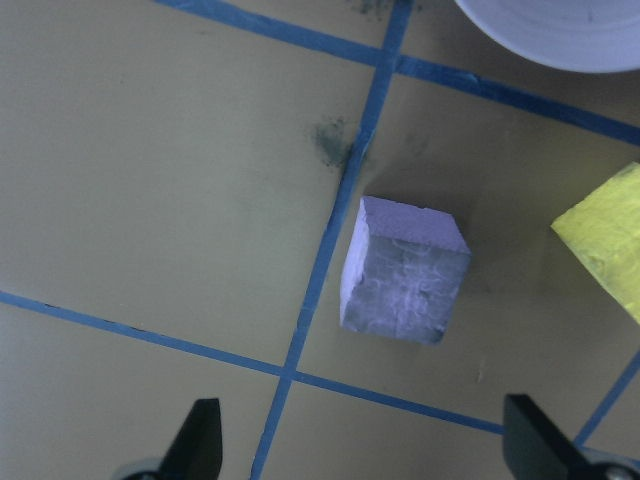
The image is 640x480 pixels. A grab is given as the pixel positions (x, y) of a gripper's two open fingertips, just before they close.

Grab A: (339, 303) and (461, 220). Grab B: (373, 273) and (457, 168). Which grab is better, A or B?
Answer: A

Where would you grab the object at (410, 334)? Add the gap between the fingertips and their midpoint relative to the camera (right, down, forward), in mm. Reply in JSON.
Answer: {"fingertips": [[332, 256], [465, 278]], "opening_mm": 80, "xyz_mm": [44, 18, 277]}

